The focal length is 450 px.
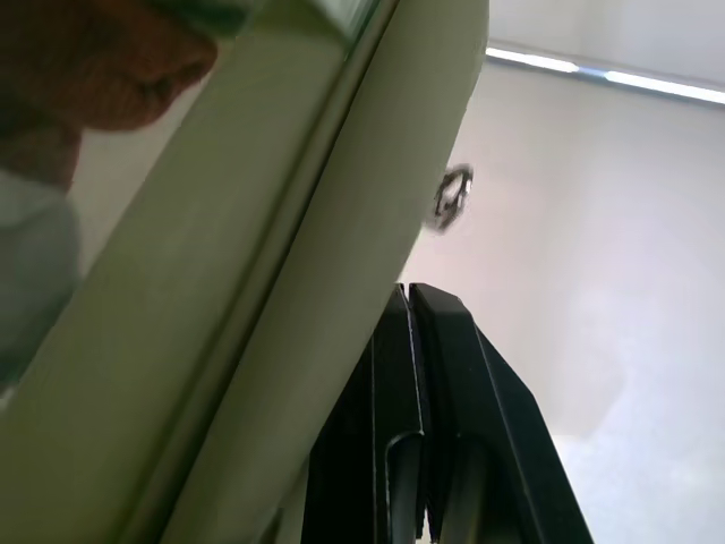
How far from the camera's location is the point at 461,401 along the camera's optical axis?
0.06m

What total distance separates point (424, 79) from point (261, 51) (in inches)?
1.02

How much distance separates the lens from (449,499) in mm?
63

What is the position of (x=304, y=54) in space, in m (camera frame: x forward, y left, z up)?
(0.067, 0.008, 0.033)

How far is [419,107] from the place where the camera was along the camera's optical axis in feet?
0.22

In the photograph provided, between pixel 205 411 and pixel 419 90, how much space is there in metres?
0.06

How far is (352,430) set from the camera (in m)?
0.06

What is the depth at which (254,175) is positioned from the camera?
0.218 ft

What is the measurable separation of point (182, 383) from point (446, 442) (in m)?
0.04

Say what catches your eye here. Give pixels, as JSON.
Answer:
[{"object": "small metal ring", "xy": [451, 197]}]

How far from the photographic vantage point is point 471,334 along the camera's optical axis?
2.81 inches

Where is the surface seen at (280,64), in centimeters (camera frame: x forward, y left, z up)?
(6.8, 1.2, 3.2)

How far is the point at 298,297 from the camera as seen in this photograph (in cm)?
6.1

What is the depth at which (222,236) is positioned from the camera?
0.211ft
